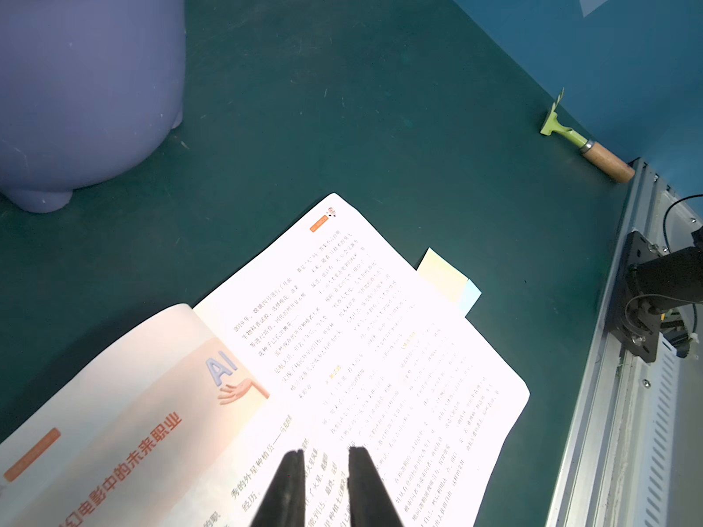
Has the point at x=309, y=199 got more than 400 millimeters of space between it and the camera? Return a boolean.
false
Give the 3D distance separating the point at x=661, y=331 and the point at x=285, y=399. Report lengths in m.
about 0.485 meters
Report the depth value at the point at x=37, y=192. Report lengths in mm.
about 168 millimeters
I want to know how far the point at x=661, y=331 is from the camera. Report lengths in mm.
about 406 millimeters
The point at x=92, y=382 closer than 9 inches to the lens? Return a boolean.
true
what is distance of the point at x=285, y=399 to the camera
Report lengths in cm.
about 19.5 centimeters
